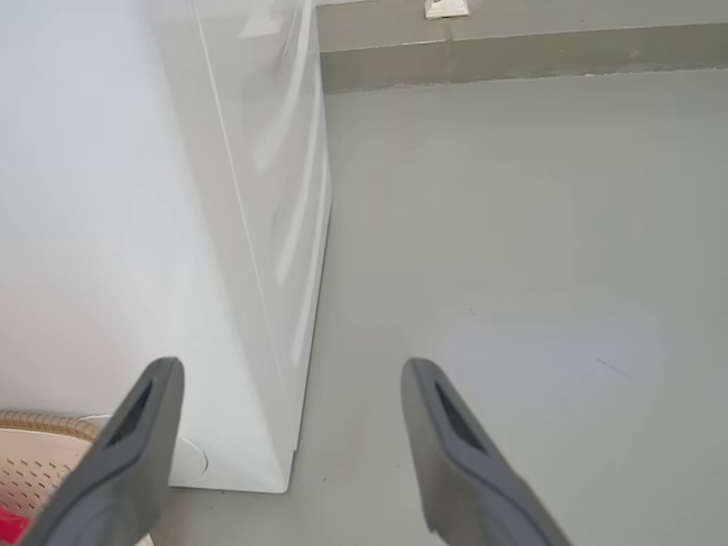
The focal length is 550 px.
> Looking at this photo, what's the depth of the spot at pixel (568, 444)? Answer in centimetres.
51 centimeters.
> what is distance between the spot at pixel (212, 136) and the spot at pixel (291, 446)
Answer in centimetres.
28 centimeters.
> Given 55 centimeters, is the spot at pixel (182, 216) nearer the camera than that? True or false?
True.
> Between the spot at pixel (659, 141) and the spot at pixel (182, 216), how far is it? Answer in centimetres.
82 centimeters.
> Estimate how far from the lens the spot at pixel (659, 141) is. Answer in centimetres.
87 centimeters.
